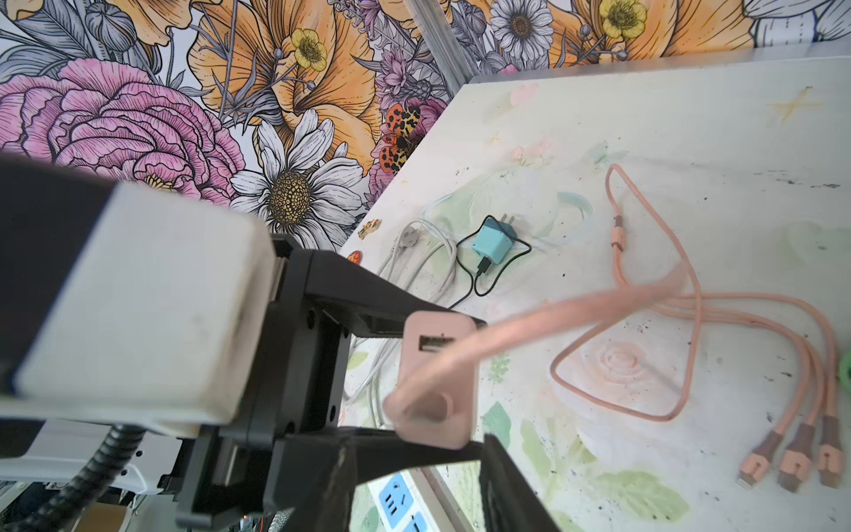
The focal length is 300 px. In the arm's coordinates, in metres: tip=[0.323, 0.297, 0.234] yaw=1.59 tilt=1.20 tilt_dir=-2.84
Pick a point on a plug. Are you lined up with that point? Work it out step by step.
Plug: at (755, 468)
Spot straight below the gripper: (439, 458)
Error right in the image ≈ 0.112 m
Error up in the image ≈ 0.007 m (measured parallel to the ground, though from here the point appears below the landing spot)
Image right, in the arm's axes = (cos(yaw), sin(yaw)) = (cos(1.59), sin(1.59)) = (-0.019, 1.000)
Image up, in the arm's axes = (-sin(yaw), cos(yaw)) = (-1.000, -0.019)
Move = error right · image right + error up · image up = 0.112 · (-0.019, 1.000) + 0.007 · (-1.000, -0.019) = (-0.009, 0.112) m
New position = tip + move = (0.323, 0.297) + (-0.009, 0.112) = (0.314, 0.409) m
Length of the move = √((-0.009)² + 0.112²) = 0.112 m
Lined up (within 0.02 m)? 0.112 ≥ 0.02, so no
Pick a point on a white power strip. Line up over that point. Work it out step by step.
White power strip: at (406, 499)
Spot straight below the gripper: (439, 458)
Error right in the image ≈ -0.151 m
Error up in the image ≈ -0.002 m
Image right, in the arm's axes = (cos(yaw), sin(yaw)) = (cos(1.59), sin(1.59)) = (-0.019, 1.000)
Image up, in the arm's axes = (-sin(yaw), cos(yaw)) = (-1.000, -0.019)
Move = error right · image right + error up · image up = -0.151 · (-0.019, 1.000) + (-0.002) · (-1.000, -0.019) = (0.005, -0.151) m
New position = tip + move = (0.323, 0.297) + (0.005, -0.151) = (0.328, 0.146) m
Length of the move = √(0.005² + (-0.151)²) = 0.151 m
Lined up already (within 0.02 m)? 0.151 ≥ 0.02, so no
